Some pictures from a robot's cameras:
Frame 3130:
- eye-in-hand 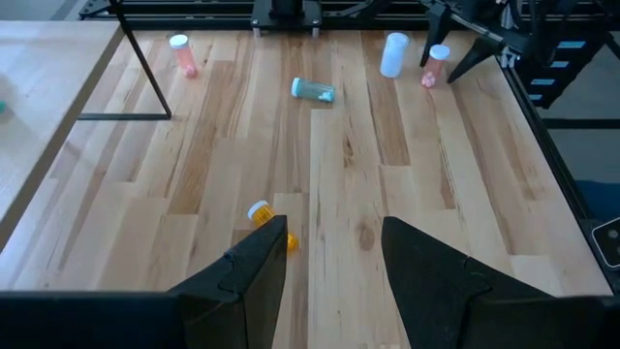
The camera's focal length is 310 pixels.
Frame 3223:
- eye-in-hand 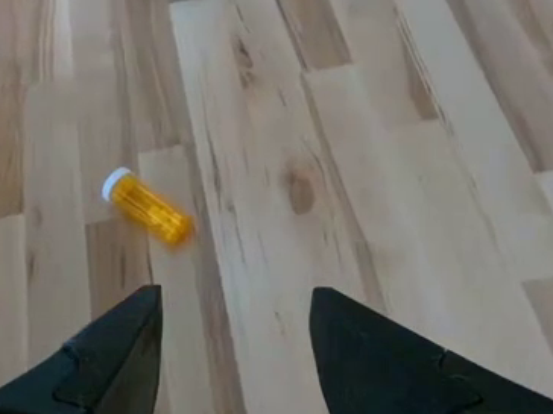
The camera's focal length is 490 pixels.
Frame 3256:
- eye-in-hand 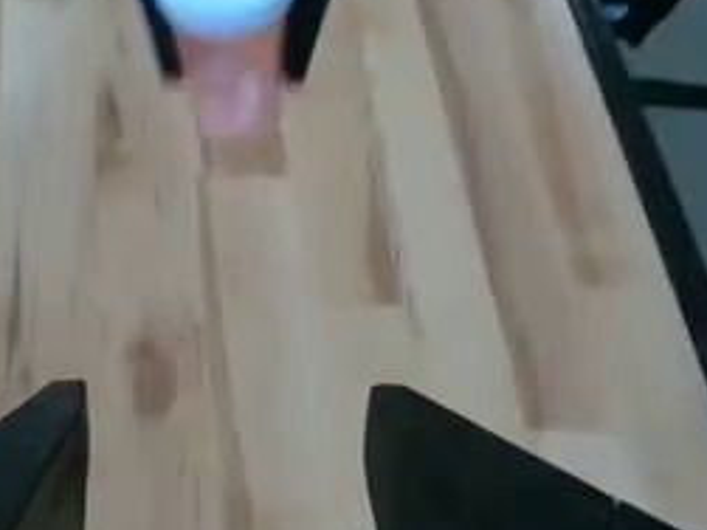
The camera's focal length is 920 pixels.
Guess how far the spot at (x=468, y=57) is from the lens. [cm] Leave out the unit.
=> 49.3
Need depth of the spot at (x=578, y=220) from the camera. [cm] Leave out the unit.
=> 46.2
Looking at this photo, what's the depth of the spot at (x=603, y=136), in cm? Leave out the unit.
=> 49.7
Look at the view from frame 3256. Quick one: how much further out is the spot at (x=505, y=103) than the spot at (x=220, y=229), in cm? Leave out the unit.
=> 9.7
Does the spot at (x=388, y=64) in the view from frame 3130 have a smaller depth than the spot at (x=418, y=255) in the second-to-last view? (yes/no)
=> No
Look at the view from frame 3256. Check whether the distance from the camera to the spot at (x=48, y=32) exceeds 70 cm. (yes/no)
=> No
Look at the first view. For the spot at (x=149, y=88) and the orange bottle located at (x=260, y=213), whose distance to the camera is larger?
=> spot at (x=149, y=88)
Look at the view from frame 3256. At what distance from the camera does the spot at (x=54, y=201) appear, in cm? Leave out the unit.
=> 36.6
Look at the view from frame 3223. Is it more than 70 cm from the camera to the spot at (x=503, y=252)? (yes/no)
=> No
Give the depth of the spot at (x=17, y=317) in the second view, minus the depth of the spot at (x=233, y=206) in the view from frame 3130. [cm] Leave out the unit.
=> -7.5
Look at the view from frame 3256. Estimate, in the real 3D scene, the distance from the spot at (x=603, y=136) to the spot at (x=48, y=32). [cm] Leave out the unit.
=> 28.2
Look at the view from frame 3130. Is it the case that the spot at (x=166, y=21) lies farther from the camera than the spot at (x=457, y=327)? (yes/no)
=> Yes
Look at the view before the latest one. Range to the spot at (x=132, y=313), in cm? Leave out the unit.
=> 8.5
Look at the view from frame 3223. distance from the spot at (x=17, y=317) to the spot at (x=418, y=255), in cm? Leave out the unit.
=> 26.2
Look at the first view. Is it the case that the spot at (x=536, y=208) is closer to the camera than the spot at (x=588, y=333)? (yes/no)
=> No
